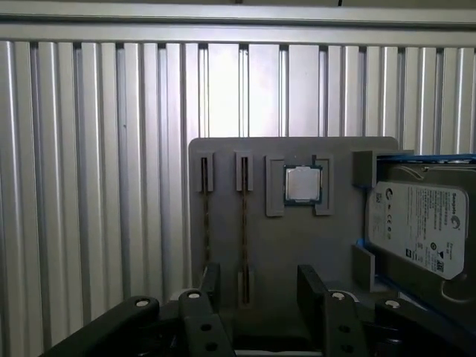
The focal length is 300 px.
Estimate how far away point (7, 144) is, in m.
0.28
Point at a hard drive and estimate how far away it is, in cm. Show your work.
Pixel: (420, 221)
Edges: (420, 160), (420, 302)
Apparent span = 302 - 160 = 142 px
True span ~ 10.2 cm
Depth = focal length * true span / apparent span = 300 * 10.2 / 142 = 21.5 cm
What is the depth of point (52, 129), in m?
0.28
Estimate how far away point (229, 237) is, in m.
0.28
